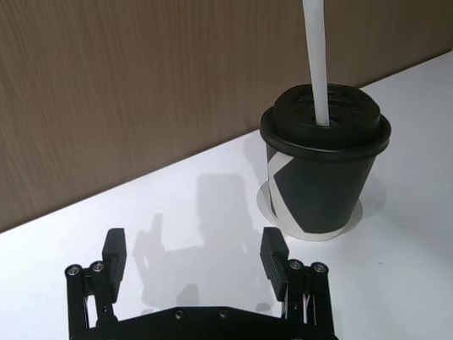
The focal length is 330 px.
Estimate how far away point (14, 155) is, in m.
0.30
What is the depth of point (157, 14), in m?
0.31
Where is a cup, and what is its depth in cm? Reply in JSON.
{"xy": [319, 164], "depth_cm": 22.7}
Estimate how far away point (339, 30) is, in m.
0.45
